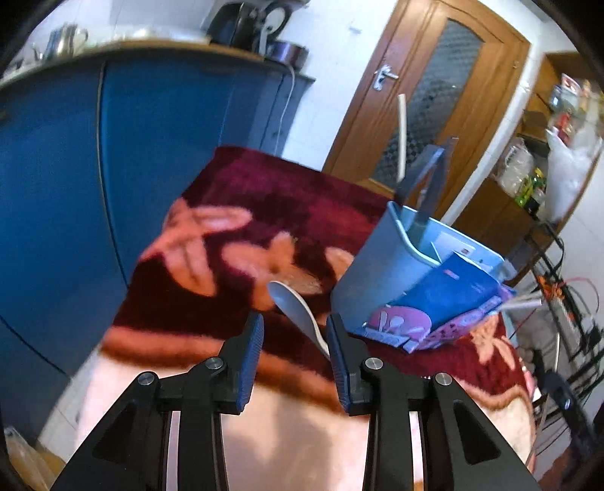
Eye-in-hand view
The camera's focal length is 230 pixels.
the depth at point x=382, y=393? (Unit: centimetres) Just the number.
6.2
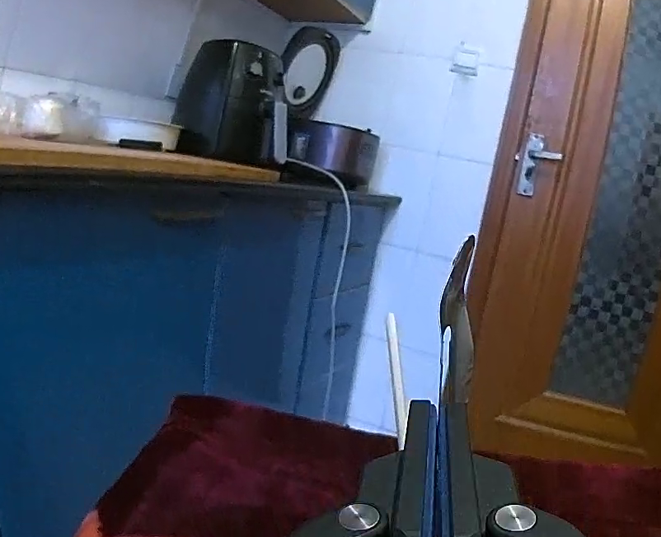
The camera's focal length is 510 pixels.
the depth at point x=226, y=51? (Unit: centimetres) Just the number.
105.8
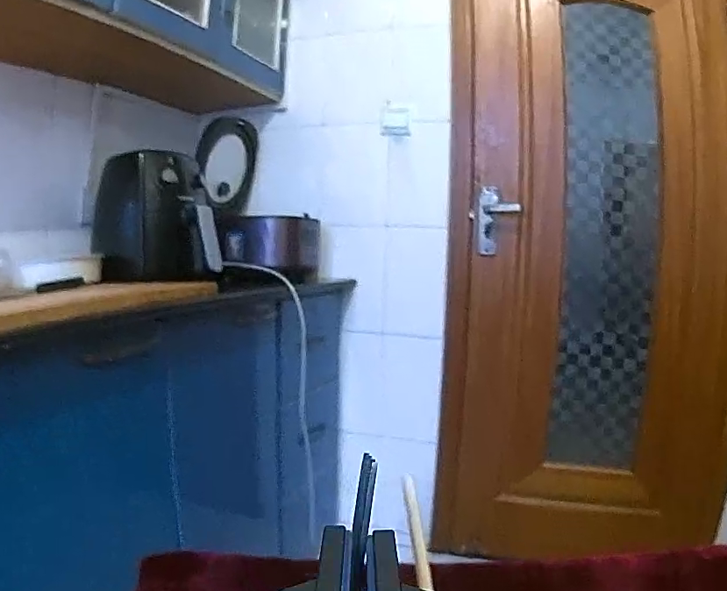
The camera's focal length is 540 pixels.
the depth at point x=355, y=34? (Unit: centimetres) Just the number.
146.8
